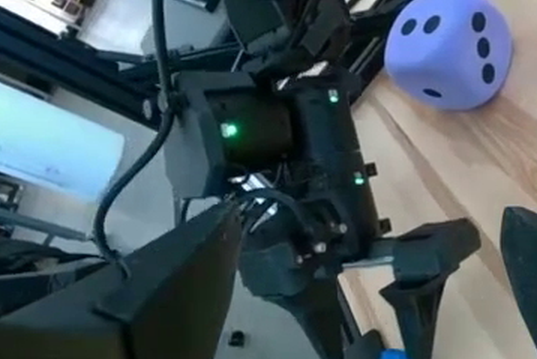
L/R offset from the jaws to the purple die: right 9 centimeters
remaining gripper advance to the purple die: 29 centimeters
